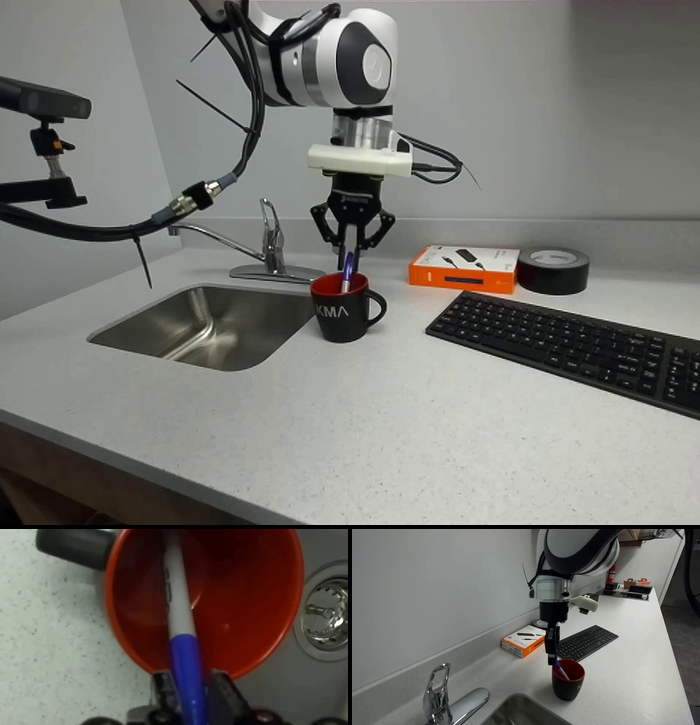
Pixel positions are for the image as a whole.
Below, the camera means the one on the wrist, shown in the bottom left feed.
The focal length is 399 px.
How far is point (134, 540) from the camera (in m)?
0.231
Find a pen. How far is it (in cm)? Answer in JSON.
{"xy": [180, 595], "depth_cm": 19.0}
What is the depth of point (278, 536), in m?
0.174
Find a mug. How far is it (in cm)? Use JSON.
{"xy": [245, 561], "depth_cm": 20.7}
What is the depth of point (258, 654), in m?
0.183
